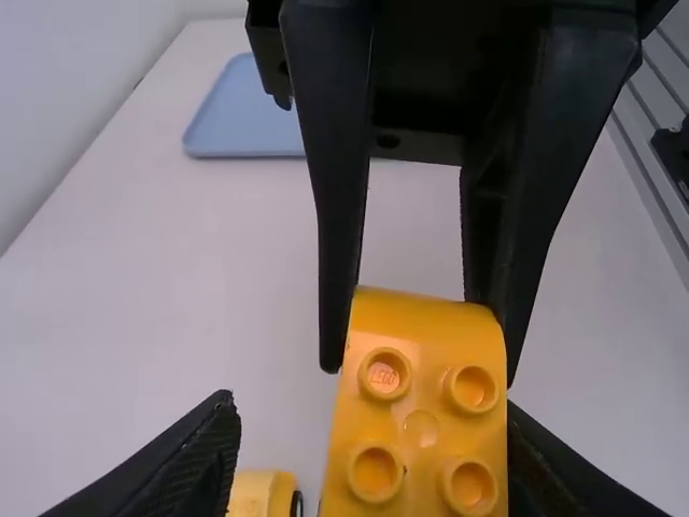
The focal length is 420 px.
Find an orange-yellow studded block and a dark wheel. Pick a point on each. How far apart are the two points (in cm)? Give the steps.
Orange-yellow studded block: at (417, 449), depth ≈ 7.4 cm
Dark wheel: at (297, 500), depth ≈ 25.8 cm
Offset in the image plane ≈ 12.3 cm
Depth offset = 25.8 − 7.4 = 18.4 cm
Distance = √(offset in the image plane² + depth offset²) = √(12.3² + 18.4²) = 22.1 cm
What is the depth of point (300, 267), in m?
0.403
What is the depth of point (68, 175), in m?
0.523
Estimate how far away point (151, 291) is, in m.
0.396
